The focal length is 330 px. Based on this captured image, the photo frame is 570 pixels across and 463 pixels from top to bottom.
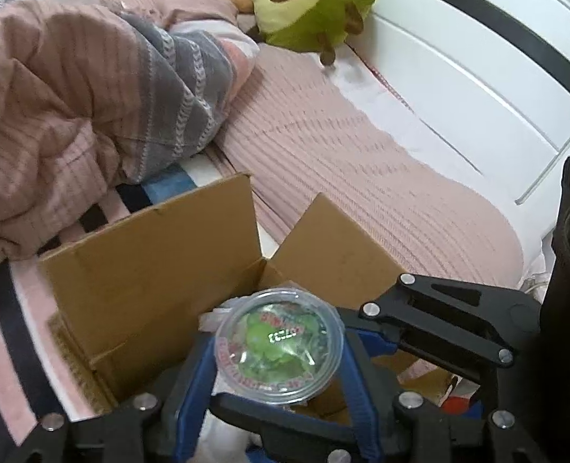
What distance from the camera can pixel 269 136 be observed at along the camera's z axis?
44.3cm

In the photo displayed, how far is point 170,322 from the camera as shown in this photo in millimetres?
195

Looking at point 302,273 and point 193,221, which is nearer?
point 193,221

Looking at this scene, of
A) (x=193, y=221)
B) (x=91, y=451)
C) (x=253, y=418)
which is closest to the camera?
(x=91, y=451)

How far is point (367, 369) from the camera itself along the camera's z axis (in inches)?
3.59

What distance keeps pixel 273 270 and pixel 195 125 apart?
0.809 feet

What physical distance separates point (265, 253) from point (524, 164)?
20.62 inches

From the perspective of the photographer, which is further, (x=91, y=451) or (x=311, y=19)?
(x=311, y=19)

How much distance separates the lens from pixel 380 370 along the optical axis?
0.091 metres

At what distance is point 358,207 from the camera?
37.5 centimetres

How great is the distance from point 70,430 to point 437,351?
0.134 metres

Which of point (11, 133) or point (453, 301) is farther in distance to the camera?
point (11, 133)

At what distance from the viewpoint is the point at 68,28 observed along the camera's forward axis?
213mm

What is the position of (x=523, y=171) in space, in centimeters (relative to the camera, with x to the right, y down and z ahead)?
(46.2, -12.6, 49.8)

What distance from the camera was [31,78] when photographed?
0.212 meters

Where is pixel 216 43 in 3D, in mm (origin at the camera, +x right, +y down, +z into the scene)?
(-90, -254, 377)

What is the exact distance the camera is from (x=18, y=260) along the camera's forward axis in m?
0.277

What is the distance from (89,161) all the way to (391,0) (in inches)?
26.39

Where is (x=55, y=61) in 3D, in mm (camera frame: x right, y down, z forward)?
(-226, -176, 230)

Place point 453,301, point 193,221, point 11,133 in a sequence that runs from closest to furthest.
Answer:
1. point 453,301
2. point 193,221
3. point 11,133

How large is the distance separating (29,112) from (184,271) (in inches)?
9.54

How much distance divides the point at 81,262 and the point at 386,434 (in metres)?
0.152

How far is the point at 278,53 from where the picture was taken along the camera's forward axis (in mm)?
559
